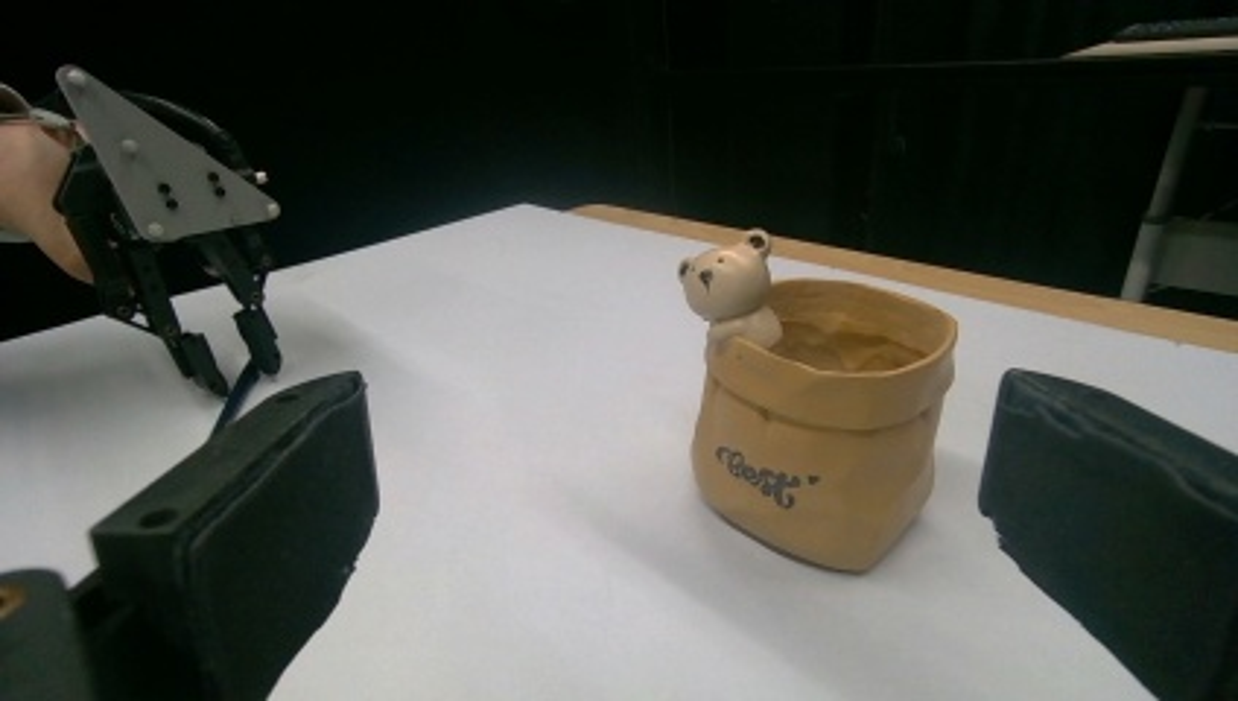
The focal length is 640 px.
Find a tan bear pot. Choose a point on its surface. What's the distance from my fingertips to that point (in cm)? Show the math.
Where the fingertips would meet: pixel (667, 399), depth ≈ 11.2 cm
Tan bear pot: pixel (819, 416), depth ≈ 18.4 cm
Ahead = object depth - fingertip depth = 18.4 - 11.2 = 7.2 cm
Right of the fingertips ≈ 5.0 cm
Down from the fingertips ≈ 1.0 cm
Distance = √(ahead² + right² + down²) = √(7.2² + 5.0² + 1.0²) = 8.8 cm
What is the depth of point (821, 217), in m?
1.60
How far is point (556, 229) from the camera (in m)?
0.63
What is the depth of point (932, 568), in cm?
20.8
